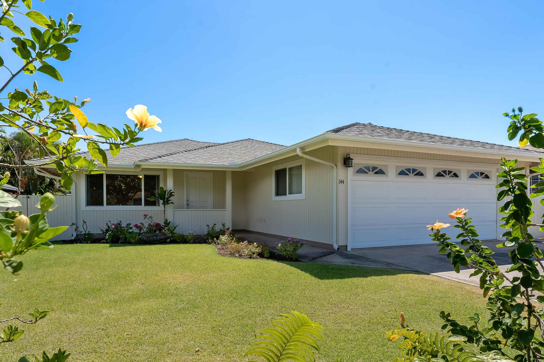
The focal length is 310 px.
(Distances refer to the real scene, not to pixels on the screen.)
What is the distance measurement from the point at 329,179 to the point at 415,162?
9.52 feet

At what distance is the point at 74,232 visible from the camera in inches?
428

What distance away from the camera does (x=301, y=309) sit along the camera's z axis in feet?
13.0

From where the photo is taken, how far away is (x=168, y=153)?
1417cm

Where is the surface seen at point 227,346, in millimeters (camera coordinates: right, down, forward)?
(-442, 1638, 2978)

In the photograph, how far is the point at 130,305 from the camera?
4122 millimetres

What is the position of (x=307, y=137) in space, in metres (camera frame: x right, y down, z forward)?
(0.92, -1.13, 8.29)

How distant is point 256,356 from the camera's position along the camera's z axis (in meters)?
2.84

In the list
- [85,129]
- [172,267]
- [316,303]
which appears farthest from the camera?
[172,267]

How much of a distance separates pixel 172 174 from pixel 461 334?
1197 centimetres

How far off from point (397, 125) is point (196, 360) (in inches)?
427

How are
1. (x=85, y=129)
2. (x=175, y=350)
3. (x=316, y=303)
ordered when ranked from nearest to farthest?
1. (x=85, y=129)
2. (x=175, y=350)
3. (x=316, y=303)

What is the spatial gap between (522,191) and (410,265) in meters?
6.16

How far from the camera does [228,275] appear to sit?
19.0ft

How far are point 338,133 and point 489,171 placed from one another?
654cm

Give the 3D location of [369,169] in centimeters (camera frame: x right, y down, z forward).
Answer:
(279, -31, 915)

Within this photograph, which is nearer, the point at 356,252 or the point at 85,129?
the point at 85,129

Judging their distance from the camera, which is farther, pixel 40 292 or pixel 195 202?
pixel 195 202

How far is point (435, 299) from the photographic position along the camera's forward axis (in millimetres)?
4409

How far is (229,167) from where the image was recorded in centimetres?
1205

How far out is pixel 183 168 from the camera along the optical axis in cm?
1194

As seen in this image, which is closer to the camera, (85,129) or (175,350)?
(85,129)

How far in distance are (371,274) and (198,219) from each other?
7586 mm
